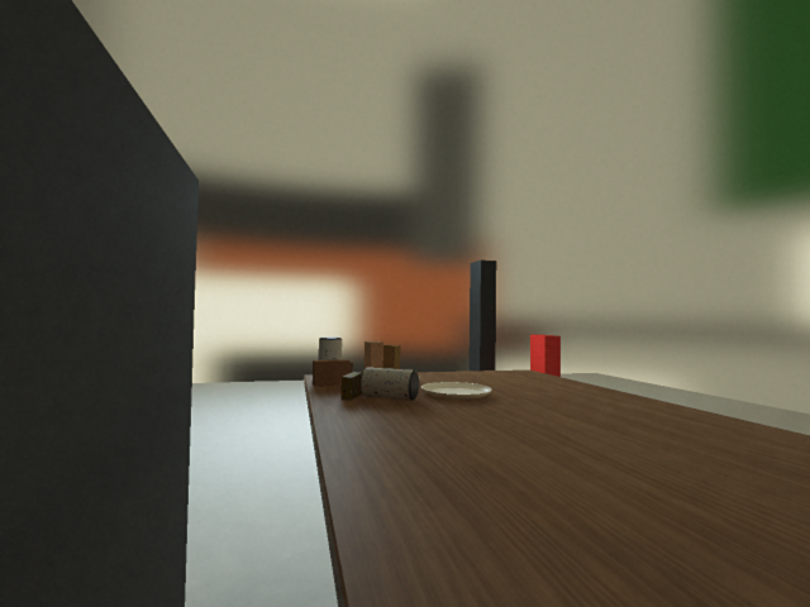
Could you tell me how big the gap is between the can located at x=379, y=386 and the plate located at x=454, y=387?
2.1 cm
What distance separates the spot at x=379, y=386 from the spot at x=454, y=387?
24.2 cm
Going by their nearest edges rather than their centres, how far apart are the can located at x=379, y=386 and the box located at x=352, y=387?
0.9 cm
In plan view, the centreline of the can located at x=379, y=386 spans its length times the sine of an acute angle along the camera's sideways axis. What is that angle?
70 deg
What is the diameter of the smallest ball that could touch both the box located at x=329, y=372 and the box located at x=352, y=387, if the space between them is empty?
11.9 cm
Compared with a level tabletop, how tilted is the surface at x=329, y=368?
89 deg
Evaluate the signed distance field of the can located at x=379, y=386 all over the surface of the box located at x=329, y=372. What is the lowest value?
14.1 cm
